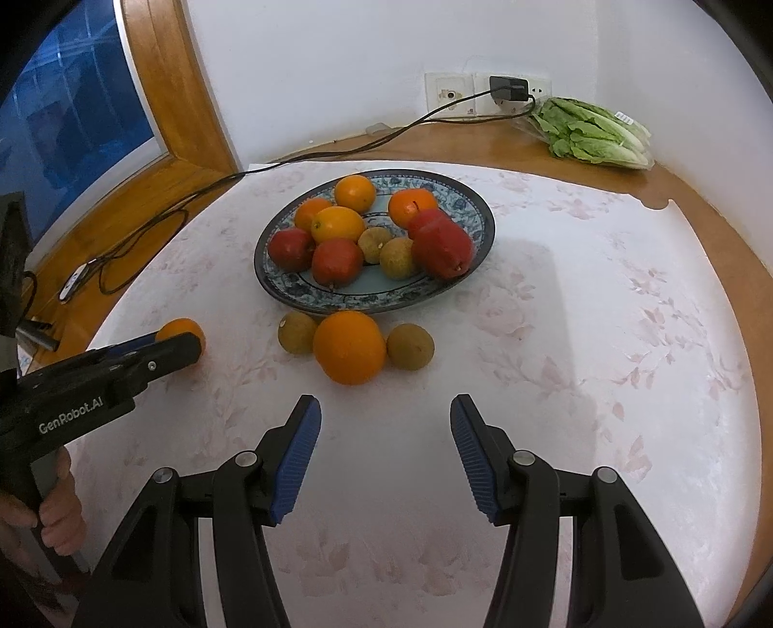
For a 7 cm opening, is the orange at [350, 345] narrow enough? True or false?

True

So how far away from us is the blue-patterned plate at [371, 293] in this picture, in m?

Approximately 0.180 m.

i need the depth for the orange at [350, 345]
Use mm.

131 mm from the camera.

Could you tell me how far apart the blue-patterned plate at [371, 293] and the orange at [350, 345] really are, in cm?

About 5.6 cm, straight-line.

